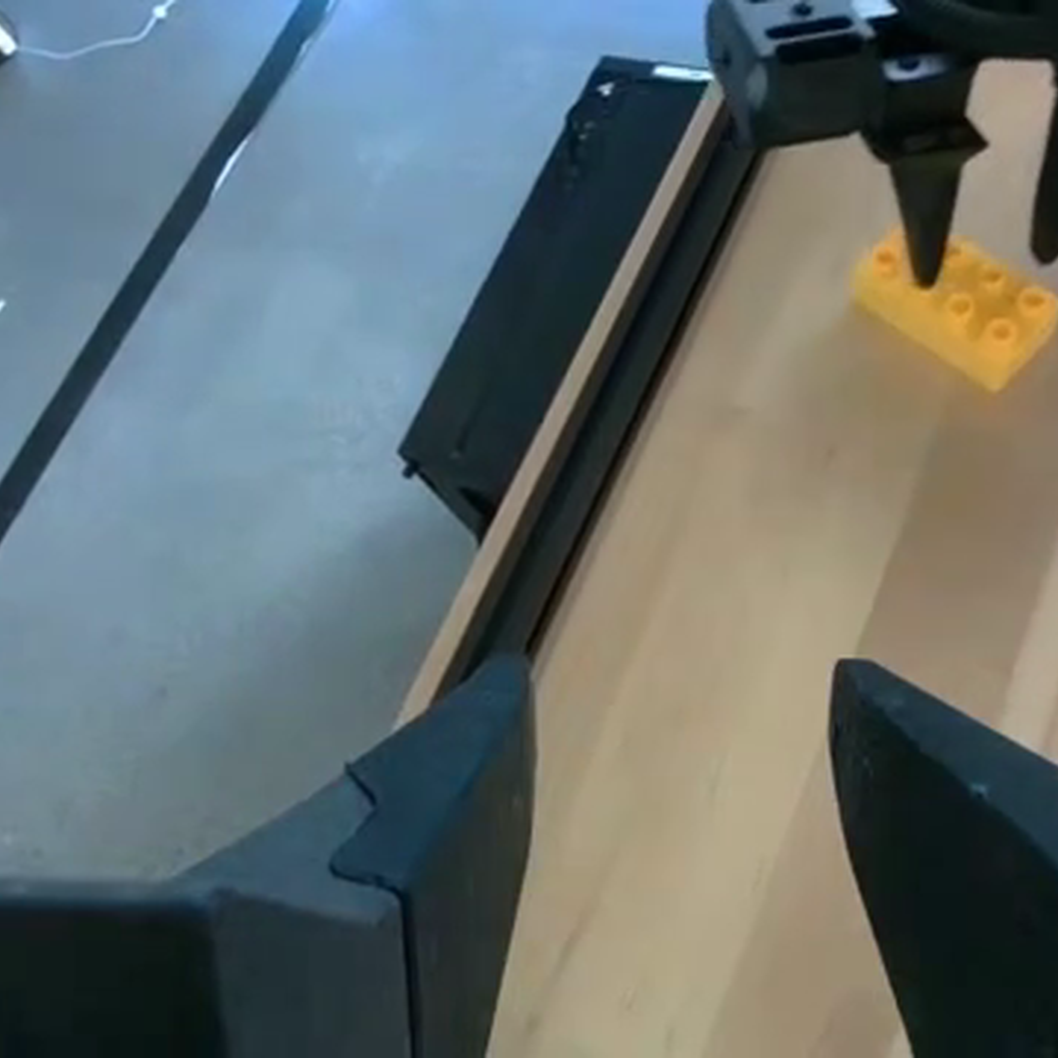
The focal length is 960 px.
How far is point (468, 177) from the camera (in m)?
1.54
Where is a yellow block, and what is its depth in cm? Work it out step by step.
Pixel: (985, 318)
Edge pixels: (926, 345), (985, 254)
Apparent size = √((985 - 926)² + (345 - 254)²) = 108 px
Actual size ≈ 3.7 cm
Depth = focal length · actual size / apparent size = 960 · 3.7 / 108 = 32.9 cm
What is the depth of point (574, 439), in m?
0.35
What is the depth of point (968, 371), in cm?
33.9
